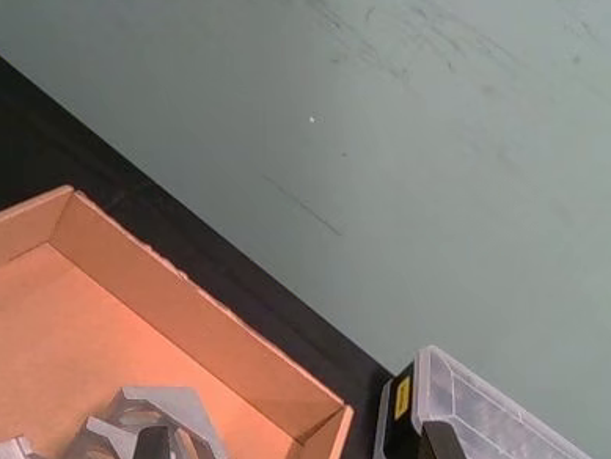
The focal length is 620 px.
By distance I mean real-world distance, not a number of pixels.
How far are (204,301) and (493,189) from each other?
1.412 feet

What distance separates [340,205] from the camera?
0.73 meters

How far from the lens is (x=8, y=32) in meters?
0.80

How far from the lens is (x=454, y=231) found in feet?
2.30

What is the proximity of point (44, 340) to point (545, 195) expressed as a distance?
53.4cm

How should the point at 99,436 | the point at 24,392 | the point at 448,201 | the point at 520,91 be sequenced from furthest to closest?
1. the point at 448,201
2. the point at 520,91
3. the point at 24,392
4. the point at 99,436

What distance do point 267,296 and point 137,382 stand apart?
155mm

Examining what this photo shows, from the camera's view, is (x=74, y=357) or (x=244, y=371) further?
(x=244, y=371)

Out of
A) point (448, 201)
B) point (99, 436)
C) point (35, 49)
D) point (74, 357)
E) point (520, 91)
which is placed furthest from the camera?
point (35, 49)

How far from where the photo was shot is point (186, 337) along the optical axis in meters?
0.35

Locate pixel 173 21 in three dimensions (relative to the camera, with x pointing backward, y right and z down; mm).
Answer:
(-725, -157, -248)

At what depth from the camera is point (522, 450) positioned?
0.40 metres

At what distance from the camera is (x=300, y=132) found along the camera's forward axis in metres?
0.72

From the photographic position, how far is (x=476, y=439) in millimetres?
368

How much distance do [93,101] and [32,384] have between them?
0.59 meters

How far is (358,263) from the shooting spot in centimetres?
74.6

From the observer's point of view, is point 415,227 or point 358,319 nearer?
point 415,227

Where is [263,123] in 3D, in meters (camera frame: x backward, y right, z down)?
(-0.730, -0.051, -0.125)

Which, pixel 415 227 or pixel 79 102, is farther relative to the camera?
pixel 79 102

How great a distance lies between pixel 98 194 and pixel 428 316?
449 millimetres

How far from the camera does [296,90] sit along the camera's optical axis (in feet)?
2.32

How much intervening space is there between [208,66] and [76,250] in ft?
1.43

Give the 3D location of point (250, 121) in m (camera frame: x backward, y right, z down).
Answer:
(-0.733, -0.066, -0.128)
